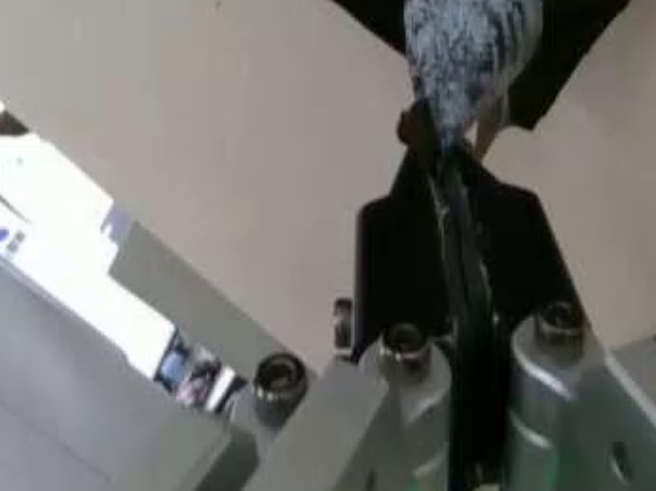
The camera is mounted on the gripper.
Prompt: What is the depth value of the spot at pixel (300,218)? Answer in cm. Roughly is fine.
Response: 63

Prompt: What's the length of the vector from the spot at pixel (14,327) to the spot at pixel (270,63)? Answer in cm. Roughly is fine.
Response: 93

Prompt: I want to know how far the spot at pixel (14,327) is from the camera. Answer in cm. Roughly is fine.
Response: 124

Prompt: Between the spot at pixel (218,211) and the spot at pixel (499,234), how far is it? Answer in cm. Roughly is fine.
Response: 57

Prompt: Work out how much farther the spot at pixel (218,211) lies from the camera than the spot at pixel (499,234) does. Answer in cm. Roughly is fine.
Response: 55

Prompt: Camera distance of the spot at pixel (613,154)? Answer in cm. Roughly is fine.
Response: 46

Prompt: So how far away from us is the spot at pixel (97,135) in this picture? Answer in cm. Roughly is fine.
Response: 65

Prompt: Estimate, in the real 3D scene, the distance from the spot at pixel (300,218) to the spot at pixel (97,135). Answer in cm. Roughly is fine.
Response: 22

